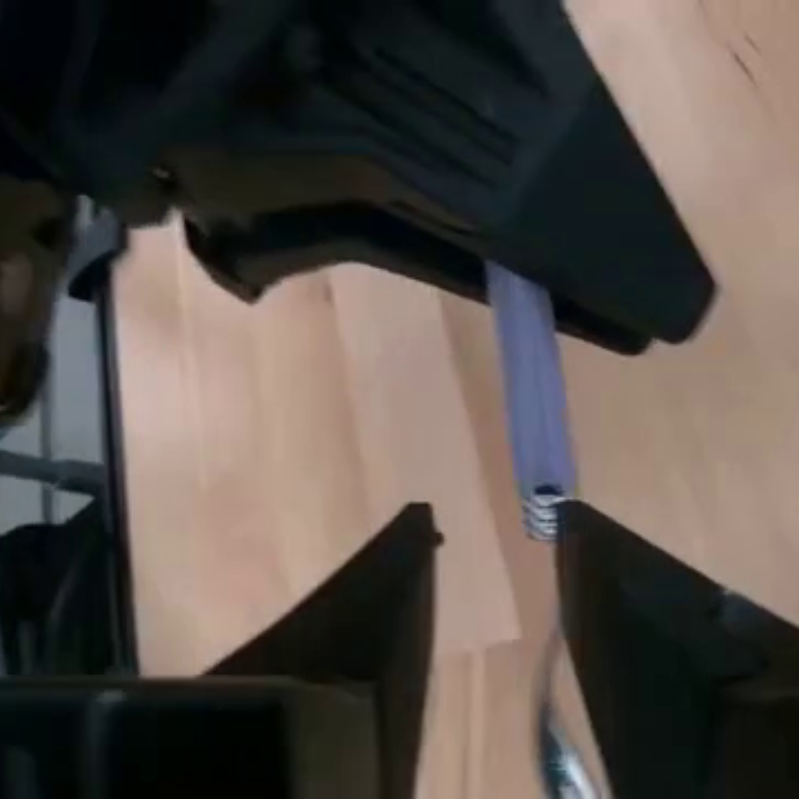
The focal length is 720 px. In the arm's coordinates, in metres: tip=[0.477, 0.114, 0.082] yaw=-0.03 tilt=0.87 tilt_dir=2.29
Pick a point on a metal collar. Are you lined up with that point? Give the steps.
Metal collar: at (547, 516)
Going straight down, the gripper lands at: (702, 544)
Error right in the image: about 0.007 m, after correcting for the viewing angle (in raw pixels, the point is left of the landing spot)
Error up in the image: about 0.001 m
Image right, in the arm's axes = (cos(yaw), sin(yaw)) = (cos(-0.03), sin(-0.03)) = (1.000, -0.030)
Image up, in the arm's axes = (-sin(yaw), cos(yaw)) = (0.030, 1.000)
Move = error right * image right + error up * image up = 0.007 * (1.000, -0.030) + 0.001 * (0.030, 1.000) = (0.007, 0.001) m
Goal = tip + move = (0.477, 0.114) + (0.007, 0.001) = (0.484, 0.115) m
Distance to move = sqrt(0.007^2 + 0.001^2) = 0.007 m
Lined up (within 0.02 m)? 0.007 < 0.02, so yes
